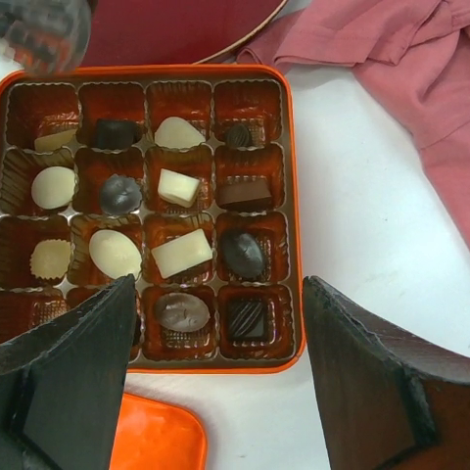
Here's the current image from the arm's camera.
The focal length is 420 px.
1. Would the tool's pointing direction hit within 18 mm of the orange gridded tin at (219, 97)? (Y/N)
N
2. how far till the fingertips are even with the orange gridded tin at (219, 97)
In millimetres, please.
167 mm
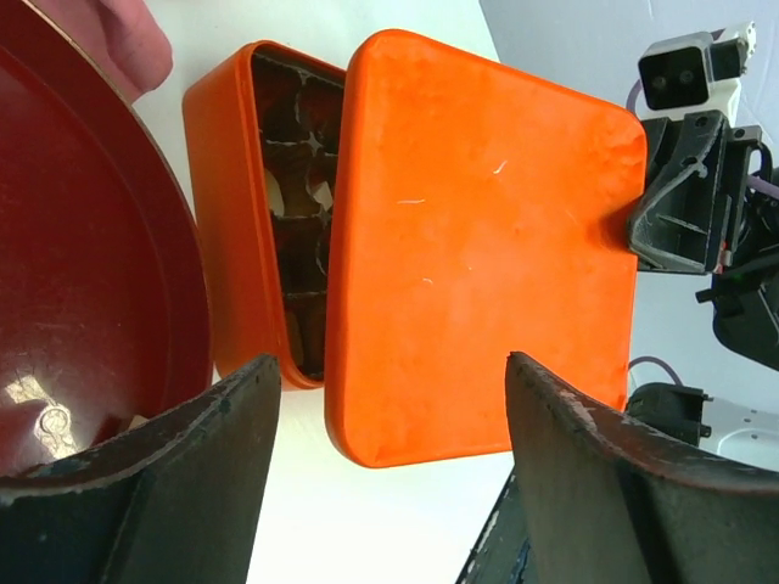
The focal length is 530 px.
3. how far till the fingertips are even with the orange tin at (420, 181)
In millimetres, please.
98 mm
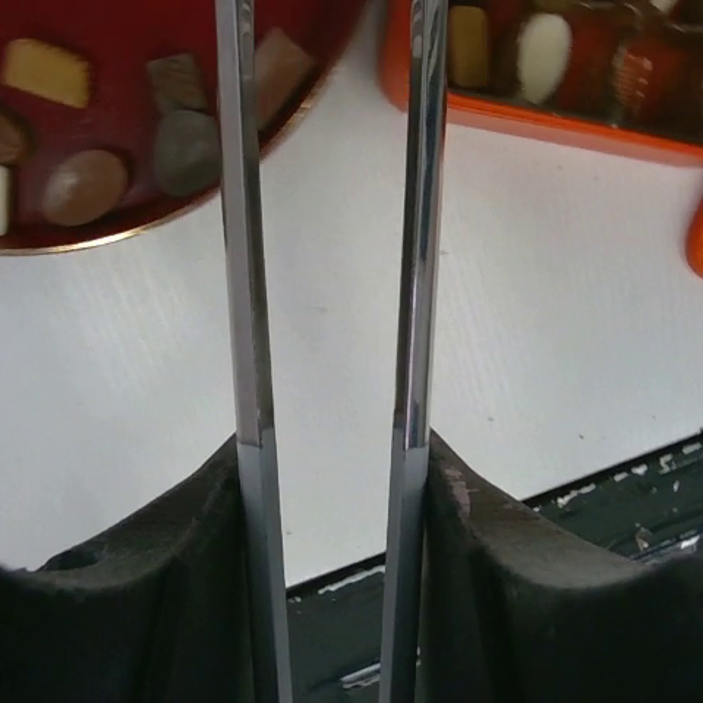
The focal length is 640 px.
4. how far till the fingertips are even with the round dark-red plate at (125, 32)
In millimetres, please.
181 mm
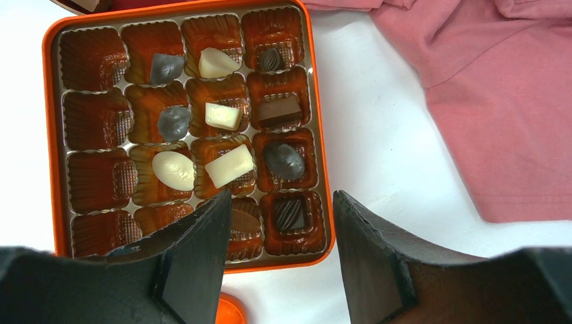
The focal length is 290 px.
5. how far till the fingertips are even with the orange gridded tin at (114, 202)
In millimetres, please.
32 mm
